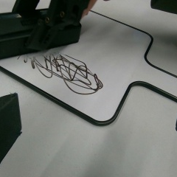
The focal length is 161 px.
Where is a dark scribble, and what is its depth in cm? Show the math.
Location: (64, 72)
Endpoints: (40, 56), (99, 88)
Apparent size = sqrt((99 - 40)^2 + (88 - 56)^2) = 67 px
Physical size ≈ 8.6 cm
Depth = focal length * physical size / apparent size = 161 * 8.6 / 67 = 20.7 cm
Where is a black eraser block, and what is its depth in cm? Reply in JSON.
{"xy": [4, 34], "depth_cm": 17.7}
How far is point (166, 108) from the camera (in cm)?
18.2
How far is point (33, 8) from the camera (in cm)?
21.0
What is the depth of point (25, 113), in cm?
15.6
